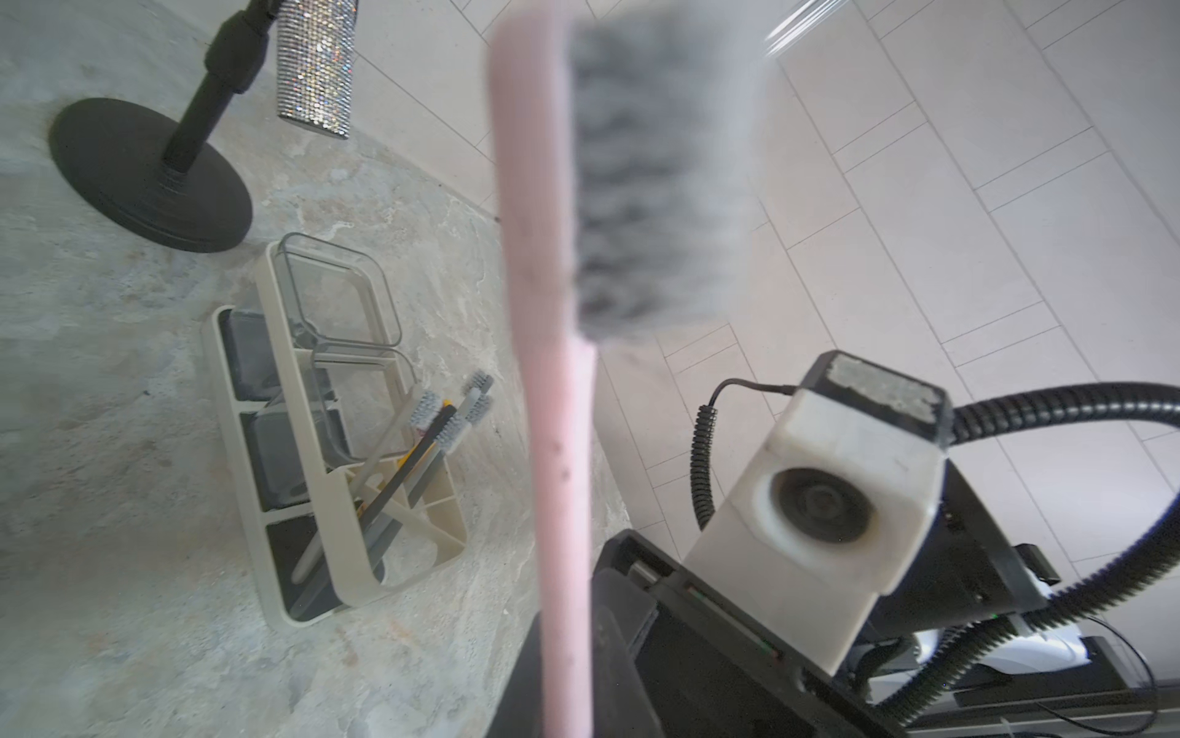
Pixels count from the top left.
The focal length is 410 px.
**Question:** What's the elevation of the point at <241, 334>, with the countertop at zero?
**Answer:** 2.2 cm.

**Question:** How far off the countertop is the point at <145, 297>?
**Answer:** 0.0 cm.

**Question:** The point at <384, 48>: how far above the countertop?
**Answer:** 9.0 cm.

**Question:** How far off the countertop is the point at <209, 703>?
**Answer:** 0.0 cm.

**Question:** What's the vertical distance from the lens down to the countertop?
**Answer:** 32.9 cm.

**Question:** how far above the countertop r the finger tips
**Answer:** 26.8 cm.

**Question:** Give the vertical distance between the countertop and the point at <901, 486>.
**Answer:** 34.1 cm.

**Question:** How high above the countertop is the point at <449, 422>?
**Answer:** 18.4 cm.

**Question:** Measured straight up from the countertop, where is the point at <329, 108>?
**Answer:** 17.3 cm.

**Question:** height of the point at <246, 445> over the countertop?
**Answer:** 1.7 cm.

